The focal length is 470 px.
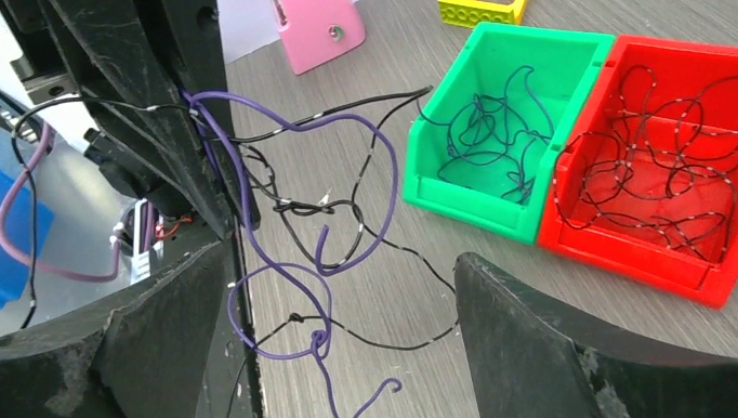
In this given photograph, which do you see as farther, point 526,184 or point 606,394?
point 526,184

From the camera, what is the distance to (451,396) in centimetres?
35.3

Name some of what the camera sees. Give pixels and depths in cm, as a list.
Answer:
- red bin [643,257]: 32.6 cm
- green bin [470,211]: 39.1 cm

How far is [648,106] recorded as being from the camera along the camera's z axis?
410 millimetres

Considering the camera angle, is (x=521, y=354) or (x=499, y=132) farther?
(x=499, y=132)

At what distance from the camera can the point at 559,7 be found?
539 mm

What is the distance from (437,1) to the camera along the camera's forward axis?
616 mm

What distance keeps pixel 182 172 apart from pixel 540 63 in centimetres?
36.8

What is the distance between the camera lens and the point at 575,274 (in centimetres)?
37.4

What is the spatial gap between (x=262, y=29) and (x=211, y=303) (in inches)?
27.54

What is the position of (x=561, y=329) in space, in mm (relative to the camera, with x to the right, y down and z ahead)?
(33, 21, 83)

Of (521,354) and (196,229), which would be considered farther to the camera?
(196,229)

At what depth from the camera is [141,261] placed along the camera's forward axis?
0.519m

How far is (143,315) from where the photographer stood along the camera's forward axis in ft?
0.295

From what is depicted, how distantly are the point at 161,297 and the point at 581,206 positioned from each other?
1.216 ft

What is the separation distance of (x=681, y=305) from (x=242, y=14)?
0.675 meters

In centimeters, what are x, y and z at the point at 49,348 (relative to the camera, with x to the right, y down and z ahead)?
(-4.6, 2.0, 6.5)

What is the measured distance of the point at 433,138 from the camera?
1.374 feet
